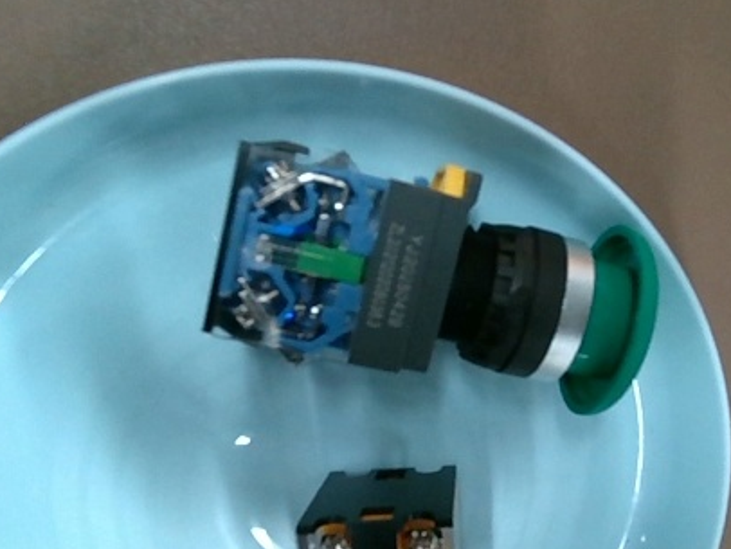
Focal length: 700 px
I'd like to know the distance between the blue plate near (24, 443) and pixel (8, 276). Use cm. 3.6 cm.
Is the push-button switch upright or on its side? On its side
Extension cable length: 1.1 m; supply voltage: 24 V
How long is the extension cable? 1.1 m
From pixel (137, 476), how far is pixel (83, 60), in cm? 8.4 cm.
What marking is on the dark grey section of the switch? Small, blurry printed characters
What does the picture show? A push-button switch with a green mushroom-shaped head lies on a light blue plate, with part of another dark component at the bottom edge.
